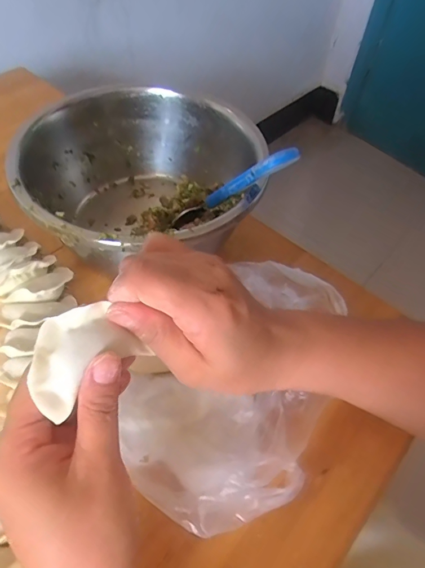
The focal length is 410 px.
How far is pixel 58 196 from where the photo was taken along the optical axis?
1.325 feet

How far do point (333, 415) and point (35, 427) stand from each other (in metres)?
0.217

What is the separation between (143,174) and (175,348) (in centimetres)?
31.0

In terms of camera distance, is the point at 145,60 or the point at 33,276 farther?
the point at 145,60

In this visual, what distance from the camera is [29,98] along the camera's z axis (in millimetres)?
555

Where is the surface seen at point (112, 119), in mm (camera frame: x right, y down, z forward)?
(-104, -169, 421)

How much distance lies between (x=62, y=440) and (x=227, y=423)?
141 millimetres

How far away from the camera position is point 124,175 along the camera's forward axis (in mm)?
463

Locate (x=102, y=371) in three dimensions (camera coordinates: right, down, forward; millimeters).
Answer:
(-52, 41, 191)

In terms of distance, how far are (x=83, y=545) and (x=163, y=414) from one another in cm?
13.1

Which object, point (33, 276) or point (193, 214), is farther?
point (193, 214)

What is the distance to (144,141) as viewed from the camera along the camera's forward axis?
44.9cm

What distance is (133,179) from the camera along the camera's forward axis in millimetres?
467

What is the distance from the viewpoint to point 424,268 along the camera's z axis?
1.649 m

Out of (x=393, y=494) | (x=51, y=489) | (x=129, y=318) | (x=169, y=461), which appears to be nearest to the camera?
(x=51, y=489)

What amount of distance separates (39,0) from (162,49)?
45.98 inches

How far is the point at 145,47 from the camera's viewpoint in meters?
1.738

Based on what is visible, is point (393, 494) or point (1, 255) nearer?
point (1, 255)

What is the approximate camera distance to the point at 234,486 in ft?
0.792

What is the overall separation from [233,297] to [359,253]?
5.690 feet

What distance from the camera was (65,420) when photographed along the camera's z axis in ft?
0.619

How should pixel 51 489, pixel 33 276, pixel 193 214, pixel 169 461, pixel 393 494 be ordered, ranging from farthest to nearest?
pixel 393 494 → pixel 193 214 → pixel 33 276 → pixel 169 461 → pixel 51 489

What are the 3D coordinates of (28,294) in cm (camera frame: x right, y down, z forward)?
(-14.5, 0.8, 32.0)
